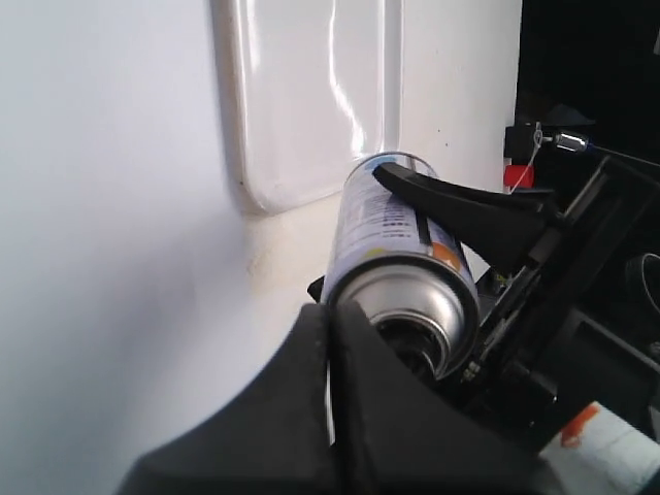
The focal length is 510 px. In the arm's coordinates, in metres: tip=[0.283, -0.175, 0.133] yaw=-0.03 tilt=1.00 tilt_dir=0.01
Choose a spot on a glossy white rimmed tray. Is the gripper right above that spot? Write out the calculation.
Glossy white rimmed tray: pixel (308, 92)
Spot straight below the gripper: (1, 237)
Error right in the image ≈ 0.199 m
Error up in the image ≈ 0.043 m
Image right, in the arm's axes = (cos(yaw), sin(yaw)) = (cos(-0.03), sin(-0.03)) = (1.000, -0.030)
Image up, in the arm's axes = (-sin(yaw), cos(yaw)) = (0.030, 1.000)
Move = error right · image right + error up · image up = 0.199 · (1.000, -0.030) + 0.043 · (0.030, 1.000) = (0.200, 0.037) m
Target = tip + move = (0.283, -0.175) + (0.200, 0.037) = (0.483, -0.138) m
Length of the move = √(0.200² + 0.037²) = 0.203 m
Lined up (within 0.02 m)? 0.203 ≥ 0.02, so no
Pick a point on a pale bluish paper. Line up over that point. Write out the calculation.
Pale bluish paper: pixel (104, 205)
Spot straight below the gripper: (1, 237)
Error right in the image ≈ 0.044 m
Error up in the image ≈ 0.002 m
Image right, in the arm's axes = (cos(yaw), sin(yaw)) = (cos(-0.03), sin(-0.03)) = (1.000, -0.030)
Image up, in the arm's axes = (-sin(yaw), cos(yaw)) = (0.030, 1.000)
Move = error right · image right + error up · image up = 0.044 · (1.000, -0.030) + 0.002 · (0.030, 1.000) = (0.044, 0.001) m
Target = tip + move = (0.283, -0.175) + (0.044, 0.001) = (0.327, -0.174) m
Length of the move = √(0.044² + 0.001²) = 0.044 m
Already lined up (within 0.02 m)? 0.044 ≥ 0.02, so no
